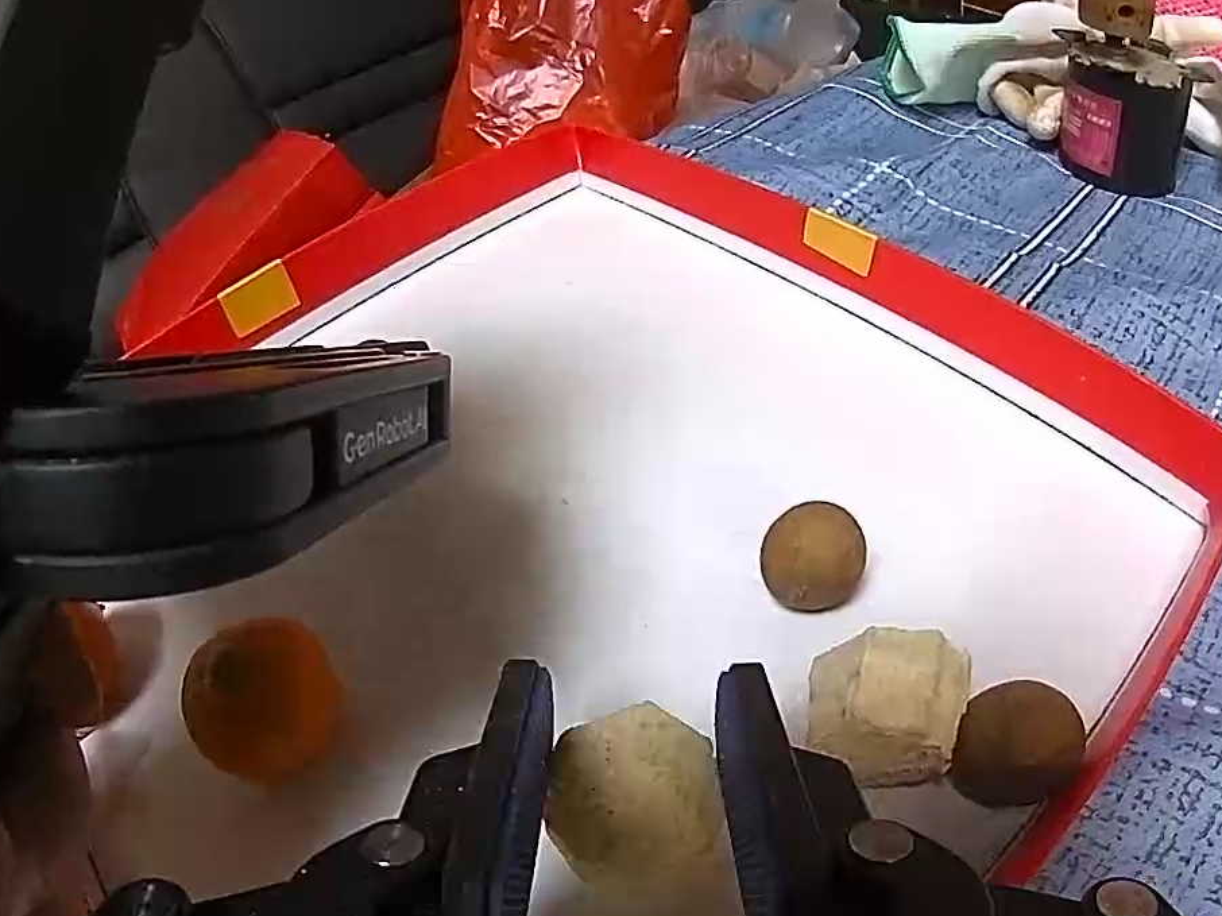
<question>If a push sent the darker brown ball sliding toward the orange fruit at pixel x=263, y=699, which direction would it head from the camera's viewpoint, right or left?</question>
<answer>left</answer>
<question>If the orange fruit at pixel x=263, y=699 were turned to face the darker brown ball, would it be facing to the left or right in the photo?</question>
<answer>right</answer>
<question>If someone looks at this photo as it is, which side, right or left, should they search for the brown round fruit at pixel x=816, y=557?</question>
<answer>right</answer>
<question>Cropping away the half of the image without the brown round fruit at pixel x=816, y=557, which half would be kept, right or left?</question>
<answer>right</answer>
